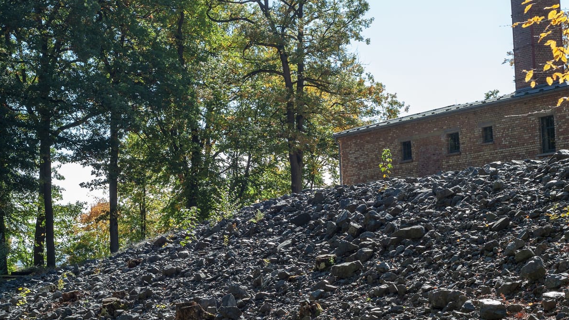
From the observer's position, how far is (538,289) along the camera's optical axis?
10.8 metres

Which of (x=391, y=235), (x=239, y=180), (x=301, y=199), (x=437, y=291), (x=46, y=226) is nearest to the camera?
(x=437, y=291)

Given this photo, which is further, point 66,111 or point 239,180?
point 239,180

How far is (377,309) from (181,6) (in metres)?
25.6

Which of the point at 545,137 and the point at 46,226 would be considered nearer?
the point at 545,137

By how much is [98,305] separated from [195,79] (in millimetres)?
19728

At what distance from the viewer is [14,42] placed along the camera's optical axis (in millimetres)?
31978

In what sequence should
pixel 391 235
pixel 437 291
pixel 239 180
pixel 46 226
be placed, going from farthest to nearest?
1. pixel 239 180
2. pixel 46 226
3. pixel 391 235
4. pixel 437 291

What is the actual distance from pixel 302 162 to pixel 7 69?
1506cm

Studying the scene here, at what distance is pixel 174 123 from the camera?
111ft

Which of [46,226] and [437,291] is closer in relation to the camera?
[437,291]

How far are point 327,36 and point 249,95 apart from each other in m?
5.10

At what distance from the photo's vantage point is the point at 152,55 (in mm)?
32992

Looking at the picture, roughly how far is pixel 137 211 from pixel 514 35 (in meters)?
27.0

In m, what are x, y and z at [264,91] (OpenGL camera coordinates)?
(-1.03, 3.52, -35.64)

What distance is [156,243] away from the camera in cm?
2163

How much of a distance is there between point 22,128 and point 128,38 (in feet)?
23.4

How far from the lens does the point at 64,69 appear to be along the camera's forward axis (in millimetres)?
31478

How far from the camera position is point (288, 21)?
36.0 metres

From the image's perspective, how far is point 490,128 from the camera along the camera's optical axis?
75.3 ft

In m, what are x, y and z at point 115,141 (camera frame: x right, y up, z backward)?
(-7.74, 0.86, -31.82)

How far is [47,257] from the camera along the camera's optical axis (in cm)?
3046

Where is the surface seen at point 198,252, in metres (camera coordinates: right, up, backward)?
(-2.32, -2.51, -18.79)
